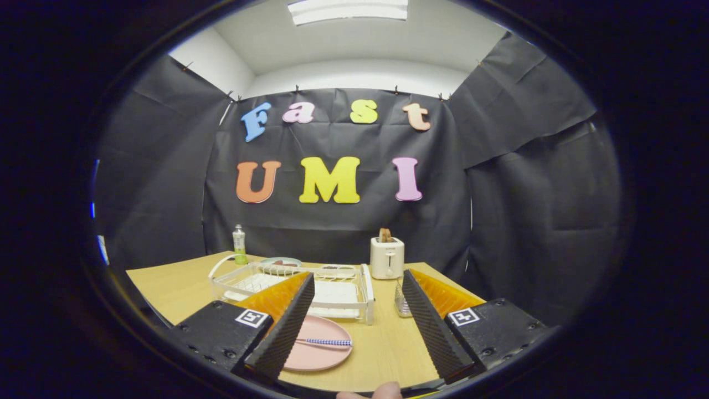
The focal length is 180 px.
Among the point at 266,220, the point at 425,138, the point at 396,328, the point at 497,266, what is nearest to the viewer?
the point at 396,328

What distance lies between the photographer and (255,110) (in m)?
0.99

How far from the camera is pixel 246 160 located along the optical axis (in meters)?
0.95

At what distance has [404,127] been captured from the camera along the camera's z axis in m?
1.06

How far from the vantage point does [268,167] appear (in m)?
0.96

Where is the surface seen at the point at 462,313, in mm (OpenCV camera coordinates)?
(52, 64, 62)

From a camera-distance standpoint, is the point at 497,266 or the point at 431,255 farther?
the point at 431,255

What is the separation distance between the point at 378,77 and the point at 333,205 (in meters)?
1.30

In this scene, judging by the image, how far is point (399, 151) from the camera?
1.04 metres

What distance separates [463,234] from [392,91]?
4.249ft

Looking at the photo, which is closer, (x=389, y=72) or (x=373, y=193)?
(x=373, y=193)

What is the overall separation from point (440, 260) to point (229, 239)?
1306 millimetres

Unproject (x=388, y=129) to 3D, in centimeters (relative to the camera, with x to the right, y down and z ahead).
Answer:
(18.9, -56.3, 106.3)

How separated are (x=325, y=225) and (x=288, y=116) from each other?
34.31 inches

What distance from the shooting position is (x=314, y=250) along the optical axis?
91.9 centimetres

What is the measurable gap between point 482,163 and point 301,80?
5.146 ft

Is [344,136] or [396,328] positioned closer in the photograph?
[396,328]

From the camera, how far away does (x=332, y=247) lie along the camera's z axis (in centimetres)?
92.5

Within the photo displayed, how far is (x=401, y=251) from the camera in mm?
613

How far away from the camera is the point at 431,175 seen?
1.01 m

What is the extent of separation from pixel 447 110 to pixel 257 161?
1.42m

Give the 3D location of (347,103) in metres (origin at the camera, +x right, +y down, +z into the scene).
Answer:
(-0.085, -0.810, 1.064)

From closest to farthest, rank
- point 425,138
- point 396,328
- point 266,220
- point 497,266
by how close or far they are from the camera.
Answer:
point 396,328
point 497,266
point 266,220
point 425,138
